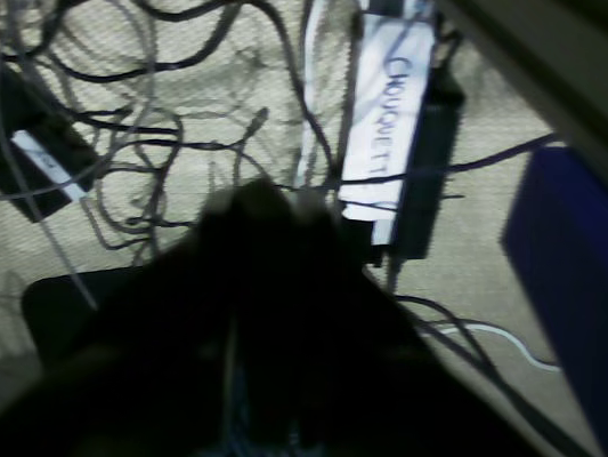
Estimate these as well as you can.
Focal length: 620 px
Less than 7.9 centimetres between the lens and the surface at x=590, y=279?
No
Quick one: the surface at x=503, y=6 nearer the lens than the surface at x=165, y=50?
Yes
Does the surface at x=48, y=74 fall at a range of less than 130 centimetres from the camera?
Yes
The surface at x=266, y=14 closer than 30 centimetres to the lens?
No
Give me the range from the camera to the surface at x=353, y=75. Round it.
63 centimetres
Guess how far the surface at x=120, y=197 is from the lens. Round it.
73 centimetres
